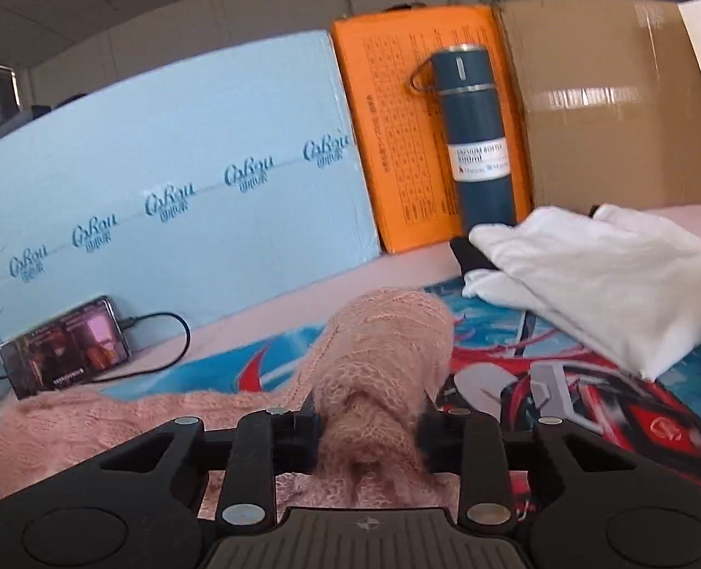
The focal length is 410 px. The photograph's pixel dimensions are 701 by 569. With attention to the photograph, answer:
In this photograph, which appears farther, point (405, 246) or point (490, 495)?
point (405, 246)

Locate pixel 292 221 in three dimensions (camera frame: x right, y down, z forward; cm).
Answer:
(-6.1, -6.6, 43.6)

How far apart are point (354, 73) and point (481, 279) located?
0.859 ft

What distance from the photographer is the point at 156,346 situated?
1.319ft

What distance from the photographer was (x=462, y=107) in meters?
0.382

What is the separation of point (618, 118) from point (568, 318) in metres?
0.314

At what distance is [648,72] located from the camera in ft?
1.179

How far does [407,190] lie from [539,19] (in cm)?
26.4

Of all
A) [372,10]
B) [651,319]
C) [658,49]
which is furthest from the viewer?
[372,10]

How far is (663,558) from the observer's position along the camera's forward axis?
0.118ft

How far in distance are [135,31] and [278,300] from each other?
13.643 feet

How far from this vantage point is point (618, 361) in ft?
0.672

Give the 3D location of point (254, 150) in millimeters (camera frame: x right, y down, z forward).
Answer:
(-98, -136, 402)

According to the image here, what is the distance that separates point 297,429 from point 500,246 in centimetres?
30.4

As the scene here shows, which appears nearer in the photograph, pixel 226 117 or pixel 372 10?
pixel 226 117

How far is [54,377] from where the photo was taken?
355mm

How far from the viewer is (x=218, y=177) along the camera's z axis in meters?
0.395

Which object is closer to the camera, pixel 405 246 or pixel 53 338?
pixel 53 338

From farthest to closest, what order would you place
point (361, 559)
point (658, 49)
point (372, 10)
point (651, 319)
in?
point (372, 10) > point (658, 49) > point (651, 319) > point (361, 559)

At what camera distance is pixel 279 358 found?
32.3cm

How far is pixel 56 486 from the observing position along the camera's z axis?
5.3 centimetres

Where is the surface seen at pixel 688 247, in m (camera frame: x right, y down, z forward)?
(0.293, -0.034, 0.274)
